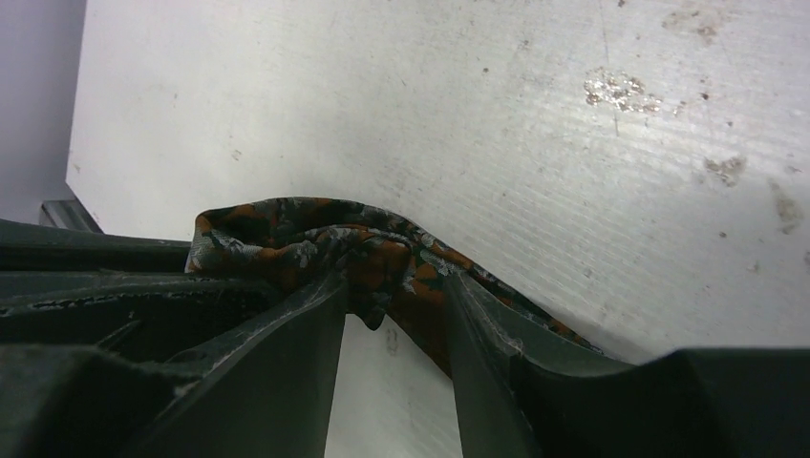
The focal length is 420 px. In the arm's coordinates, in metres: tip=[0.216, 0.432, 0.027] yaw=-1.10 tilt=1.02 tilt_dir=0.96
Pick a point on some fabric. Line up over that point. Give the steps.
Fabric: pixel (279, 239)
Going straight down, the gripper lands at: (393, 279)
Error right in the picture ≈ -0.020 m
Error up in the picture ≈ 0.016 m
Picture right, in the arm's axes = (cos(yaw), sin(yaw)) = (cos(-1.10), sin(-1.10)) = (0.454, -0.891)
Picture up, in the arm's axes = (-sin(yaw), cos(yaw)) = (0.891, 0.454)
Move = error right * picture right + error up * picture up = -0.020 * (0.454, -0.891) + 0.016 * (0.891, 0.454) = (0.005, 0.025) m
Target = tip + move = (0.216, 0.432) + (0.005, 0.025) = (0.221, 0.457) m
Length of the move = sqrt(0.005^2 + 0.025^2) = 0.025 m
Lined up before the move (within 0.02 m)? 0.025 >= 0.02, so no
